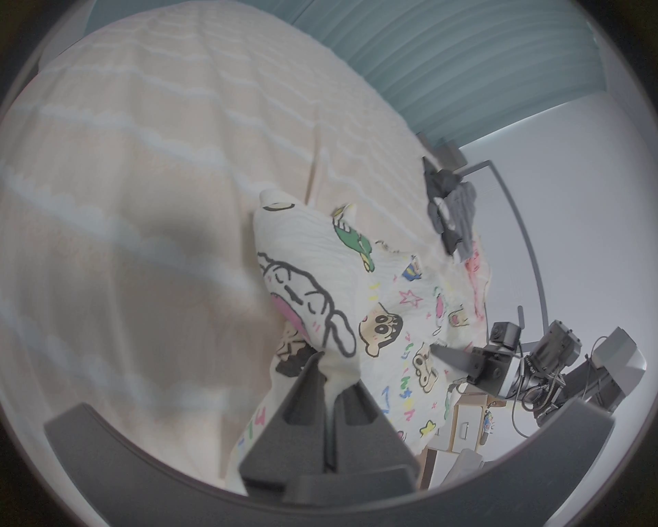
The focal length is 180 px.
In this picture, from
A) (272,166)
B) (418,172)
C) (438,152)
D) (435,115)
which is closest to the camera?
(272,166)

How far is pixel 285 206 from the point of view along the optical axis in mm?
105

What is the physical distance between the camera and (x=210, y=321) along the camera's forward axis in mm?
90

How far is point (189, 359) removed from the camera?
2.97 inches

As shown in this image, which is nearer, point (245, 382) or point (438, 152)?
point (245, 382)

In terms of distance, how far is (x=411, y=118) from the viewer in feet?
3.67

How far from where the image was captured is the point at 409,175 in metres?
0.46

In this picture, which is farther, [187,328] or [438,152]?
[438,152]

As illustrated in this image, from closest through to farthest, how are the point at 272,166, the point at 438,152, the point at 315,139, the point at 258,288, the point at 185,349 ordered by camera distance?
1. the point at 185,349
2. the point at 258,288
3. the point at 272,166
4. the point at 315,139
5. the point at 438,152

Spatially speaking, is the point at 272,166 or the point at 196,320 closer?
the point at 196,320

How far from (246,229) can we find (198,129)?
102mm

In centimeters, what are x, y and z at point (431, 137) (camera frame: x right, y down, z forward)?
(98.6, -120.7, 131.7)

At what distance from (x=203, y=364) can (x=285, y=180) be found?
15.6 cm

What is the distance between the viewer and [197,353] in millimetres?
79

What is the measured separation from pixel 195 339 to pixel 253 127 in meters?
0.19

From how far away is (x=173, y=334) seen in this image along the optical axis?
7.4 cm

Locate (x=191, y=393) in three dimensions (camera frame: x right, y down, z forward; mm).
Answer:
(-77, 72, 69)

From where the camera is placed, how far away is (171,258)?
3.25 inches

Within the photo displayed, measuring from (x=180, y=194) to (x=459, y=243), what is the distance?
70.3cm

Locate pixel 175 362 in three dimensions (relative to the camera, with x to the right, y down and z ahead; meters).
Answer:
(-0.083, 0.054, 0.070)

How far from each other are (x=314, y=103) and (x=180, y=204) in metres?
0.28

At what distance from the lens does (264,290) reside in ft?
0.39

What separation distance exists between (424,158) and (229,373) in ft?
3.01
